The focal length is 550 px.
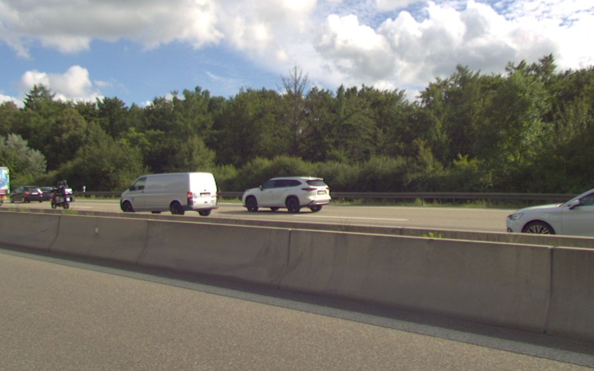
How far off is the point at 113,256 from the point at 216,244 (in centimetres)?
276

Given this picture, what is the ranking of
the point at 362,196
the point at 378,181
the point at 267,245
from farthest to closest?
the point at 378,181 → the point at 362,196 → the point at 267,245

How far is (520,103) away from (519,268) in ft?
110

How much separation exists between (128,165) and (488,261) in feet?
207

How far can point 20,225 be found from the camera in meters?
13.6

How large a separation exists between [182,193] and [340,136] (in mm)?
43515

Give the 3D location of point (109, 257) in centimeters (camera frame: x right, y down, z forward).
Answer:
(-356, 132, 1053)

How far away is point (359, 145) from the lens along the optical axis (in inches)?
2806

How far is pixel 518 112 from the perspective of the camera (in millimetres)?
34257

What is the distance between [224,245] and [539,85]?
3242 cm

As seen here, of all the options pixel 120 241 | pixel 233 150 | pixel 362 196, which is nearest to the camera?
pixel 120 241

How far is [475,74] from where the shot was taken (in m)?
65.8

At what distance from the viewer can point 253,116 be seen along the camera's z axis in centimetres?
7369

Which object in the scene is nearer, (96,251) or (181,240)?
(181,240)

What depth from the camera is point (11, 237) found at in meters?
13.8

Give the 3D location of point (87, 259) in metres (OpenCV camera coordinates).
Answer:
(-4.16, 1.42, 11.01)

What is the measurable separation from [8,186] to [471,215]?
35.7 metres

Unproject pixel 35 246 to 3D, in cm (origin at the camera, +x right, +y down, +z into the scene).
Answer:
(-599, 135, 1266)

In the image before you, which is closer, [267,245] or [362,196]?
[267,245]

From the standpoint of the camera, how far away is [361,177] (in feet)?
134

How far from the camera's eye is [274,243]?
25.8 feet

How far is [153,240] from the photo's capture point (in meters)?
9.86

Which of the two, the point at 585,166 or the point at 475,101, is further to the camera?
the point at 475,101
